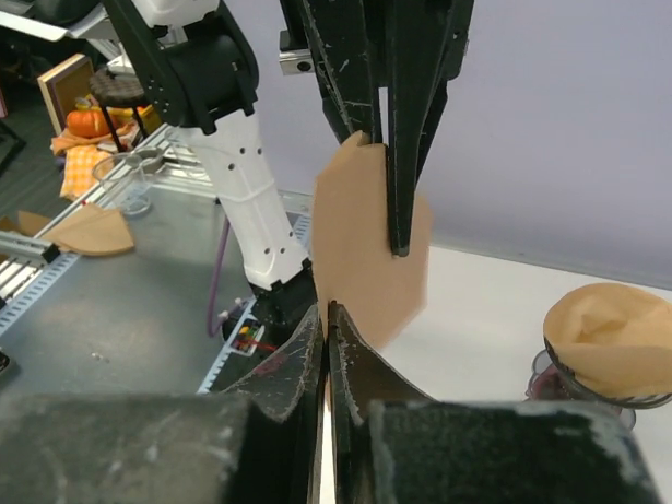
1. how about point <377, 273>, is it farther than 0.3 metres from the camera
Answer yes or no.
No.
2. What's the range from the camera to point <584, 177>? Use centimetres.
Close to 64.5 centimetres.
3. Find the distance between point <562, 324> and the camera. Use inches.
Looks like 14.3 inches.
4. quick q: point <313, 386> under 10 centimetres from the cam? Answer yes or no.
Yes.
